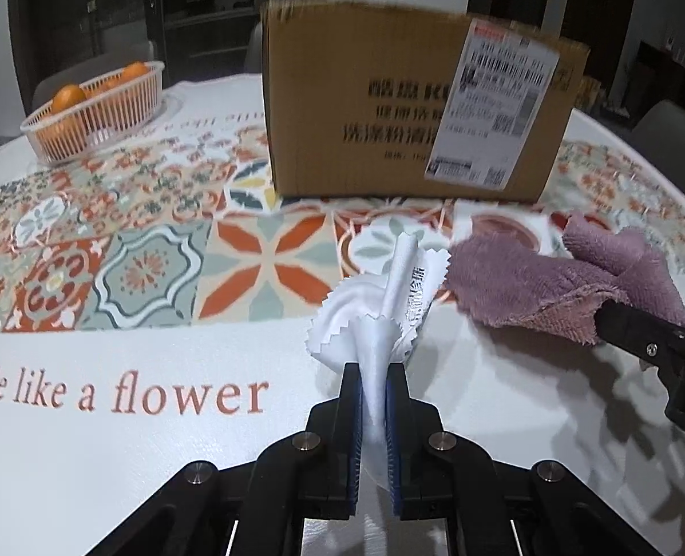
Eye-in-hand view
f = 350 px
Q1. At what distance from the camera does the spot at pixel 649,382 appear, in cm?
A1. about 15.6 cm

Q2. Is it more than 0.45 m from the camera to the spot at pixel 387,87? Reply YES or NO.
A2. NO

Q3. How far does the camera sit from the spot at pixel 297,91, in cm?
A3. about 20.6 cm

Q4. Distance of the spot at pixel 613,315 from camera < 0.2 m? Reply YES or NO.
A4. YES

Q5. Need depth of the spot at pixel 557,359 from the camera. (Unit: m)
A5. about 0.173 m

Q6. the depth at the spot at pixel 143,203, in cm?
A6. about 27.8 cm

